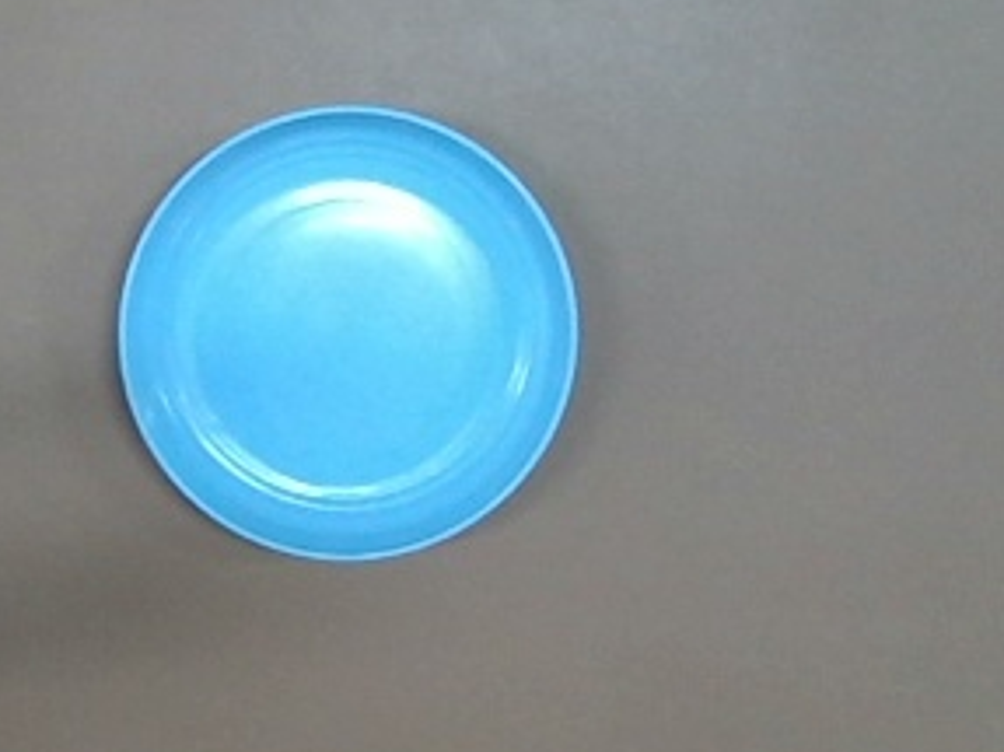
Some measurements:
Is the round shallow blue plate's width bigger than 32 cm?
[1] Yes
[2] No
Answer: 2
Let me know the depth of the round shallow blue plate.
[1] 87.5 cm
[2] 127.0 cm
[3] 60.3 cm
Answer: 3
